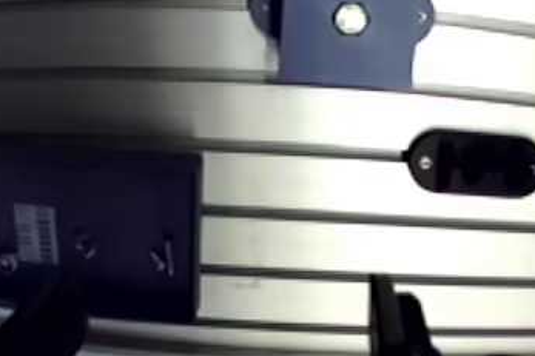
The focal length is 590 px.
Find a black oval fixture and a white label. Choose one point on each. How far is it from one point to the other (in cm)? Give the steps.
Black oval fixture: pixel (477, 164), depth: about 39.9 cm
White label: pixel (34, 216), depth: about 41.5 cm
Gap in the image plane: about 33.0 cm
Depth gap = 41.5 - 39.9 = 1.6 cm
Distance = sqrt(gap in the image plane^2 + depth gap^2) = sqrt(33.0^2 + 1.6^2) = 33.0 cm
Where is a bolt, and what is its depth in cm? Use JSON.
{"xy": [350, 13], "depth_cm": 30.4}
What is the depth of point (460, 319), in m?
0.475
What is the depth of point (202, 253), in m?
0.441
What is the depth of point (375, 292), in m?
0.155
